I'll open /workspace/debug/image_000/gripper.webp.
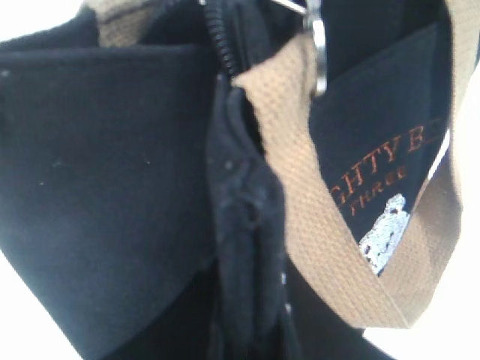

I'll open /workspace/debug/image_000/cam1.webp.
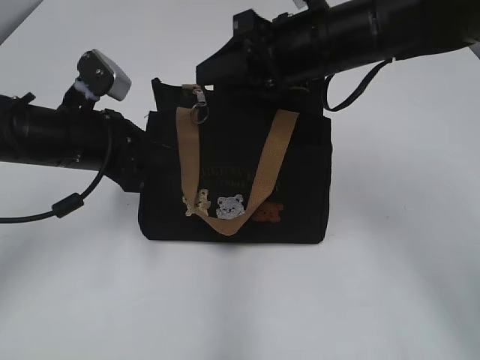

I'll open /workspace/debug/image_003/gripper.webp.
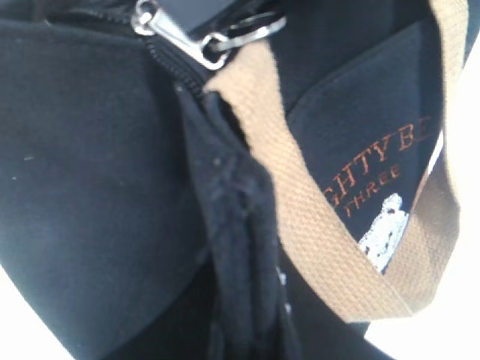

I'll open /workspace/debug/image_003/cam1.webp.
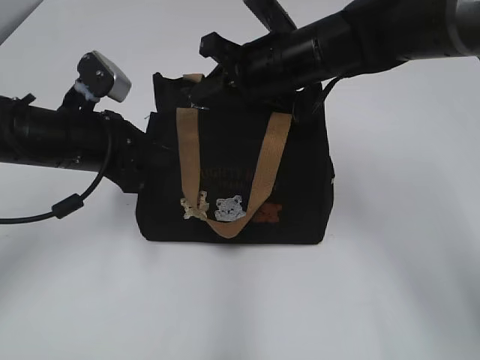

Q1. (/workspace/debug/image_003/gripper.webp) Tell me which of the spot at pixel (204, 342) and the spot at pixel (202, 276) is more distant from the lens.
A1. the spot at pixel (202, 276)

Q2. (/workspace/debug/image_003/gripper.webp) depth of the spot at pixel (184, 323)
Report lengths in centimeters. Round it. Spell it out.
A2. seven centimetres

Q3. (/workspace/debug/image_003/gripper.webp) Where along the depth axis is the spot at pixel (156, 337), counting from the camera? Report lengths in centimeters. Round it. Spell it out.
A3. seven centimetres

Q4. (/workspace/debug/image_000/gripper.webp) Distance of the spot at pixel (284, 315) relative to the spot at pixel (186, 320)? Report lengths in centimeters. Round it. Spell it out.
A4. two centimetres

